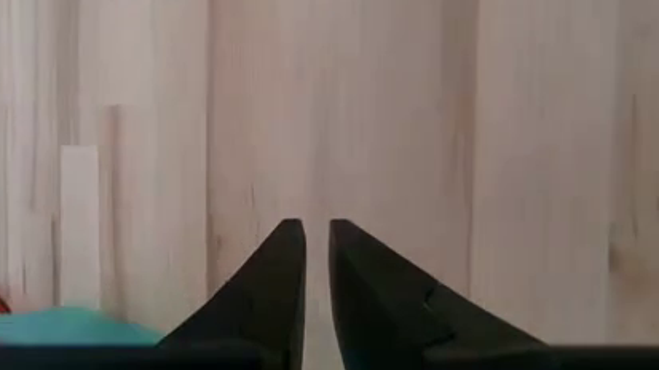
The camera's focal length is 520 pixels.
Input: Seen from the camera, which is farther off, the surface at (289, 107) or the surface at (58, 188)?
Output: That's the surface at (58, 188).
Input: Does the surface at (390, 219) appear closer to the camera than the surface at (40, 252) in this picture?
Output: yes
Input: What distance separates the surface at (458, 118) from the camera (cm)?
Output: The camera is 21.1 cm from the surface at (458, 118).
Input: Give the depth of the surface at (600, 342) relative to the camera. Answer in cm.
Output: It's about 19.5 cm away.
Input: What's the z-distance of the surface at (209, 192) from the camera (cm)?
Output: Close to 27.5 cm.
Input: need distance the surface at (458, 118) to the surface at (390, 219)
Answer in cm.
Output: Approximately 5.1 cm.
Input: What is the Euclidean distance between the surface at (40, 252) and the surface at (600, 342) (cm)?
Output: It's about 34.5 cm.
